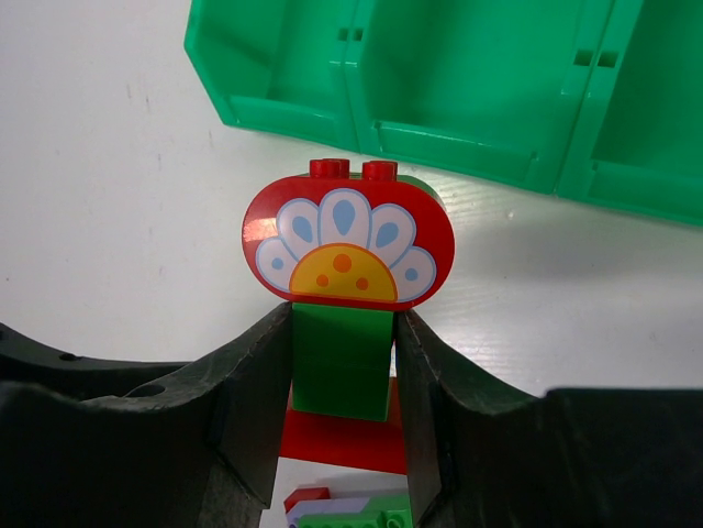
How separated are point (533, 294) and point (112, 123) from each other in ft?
1.35

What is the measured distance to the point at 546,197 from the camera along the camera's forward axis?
0.862 ft

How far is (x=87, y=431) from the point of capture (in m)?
0.04

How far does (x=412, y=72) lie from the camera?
27.7cm

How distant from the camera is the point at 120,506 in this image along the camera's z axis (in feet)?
0.17

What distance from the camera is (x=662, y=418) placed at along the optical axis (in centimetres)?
3.2

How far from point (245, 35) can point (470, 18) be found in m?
0.15

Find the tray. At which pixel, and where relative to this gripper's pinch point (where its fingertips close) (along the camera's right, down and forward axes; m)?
(461,120), offset (0.071, -0.109, 0.128)

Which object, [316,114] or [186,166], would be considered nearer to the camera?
[316,114]

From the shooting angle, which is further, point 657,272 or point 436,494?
point 657,272

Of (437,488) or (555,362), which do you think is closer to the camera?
(437,488)

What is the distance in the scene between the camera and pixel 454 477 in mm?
60

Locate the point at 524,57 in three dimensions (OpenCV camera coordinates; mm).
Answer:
(100, -123, 260)

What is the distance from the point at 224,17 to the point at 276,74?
0.06 metres

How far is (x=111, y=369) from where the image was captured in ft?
0.64

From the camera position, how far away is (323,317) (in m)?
0.13

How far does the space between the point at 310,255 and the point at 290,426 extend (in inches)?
2.35

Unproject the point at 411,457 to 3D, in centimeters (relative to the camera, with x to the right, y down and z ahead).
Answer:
(1.2, 4.6, 10.1)

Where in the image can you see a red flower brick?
(347,237)
